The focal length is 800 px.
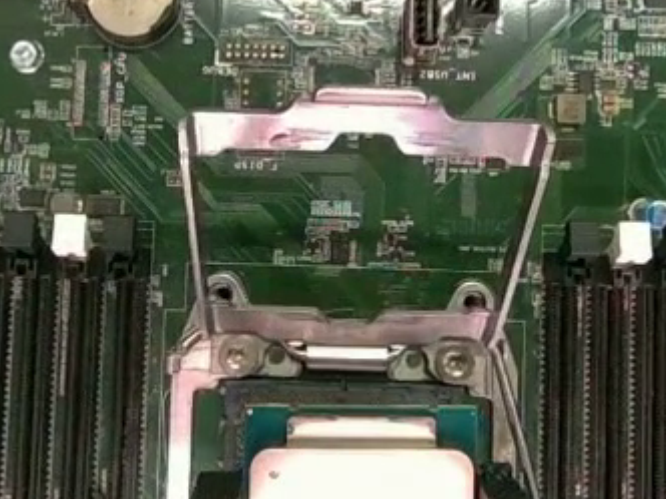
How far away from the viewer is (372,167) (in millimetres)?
179

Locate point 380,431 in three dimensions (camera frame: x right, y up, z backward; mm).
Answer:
(9, -35, -156)

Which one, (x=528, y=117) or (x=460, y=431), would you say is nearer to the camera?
(x=460, y=431)

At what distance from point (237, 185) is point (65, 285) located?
0.043 meters

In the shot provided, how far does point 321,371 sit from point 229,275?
30 millimetres

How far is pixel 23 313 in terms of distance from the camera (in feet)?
0.567

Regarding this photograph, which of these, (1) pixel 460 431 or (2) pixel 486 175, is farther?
(2) pixel 486 175

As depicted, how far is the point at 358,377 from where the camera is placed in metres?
0.168

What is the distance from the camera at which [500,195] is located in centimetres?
18.0

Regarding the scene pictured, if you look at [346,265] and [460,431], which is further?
[346,265]

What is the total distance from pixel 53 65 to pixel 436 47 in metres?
0.086

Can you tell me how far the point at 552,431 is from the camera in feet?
0.585

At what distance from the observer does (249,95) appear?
17.7 cm

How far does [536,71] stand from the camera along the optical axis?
180 millimetres

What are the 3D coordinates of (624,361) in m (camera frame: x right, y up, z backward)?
(0.063, -0.024, -0.177)

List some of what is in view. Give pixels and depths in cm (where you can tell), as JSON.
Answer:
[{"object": "green circuit board", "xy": [338, 27], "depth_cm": 17.8}, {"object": "cpu cover", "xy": [368, 119]}]

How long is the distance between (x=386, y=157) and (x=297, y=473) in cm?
7.0

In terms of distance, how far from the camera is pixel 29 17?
0.175 meters
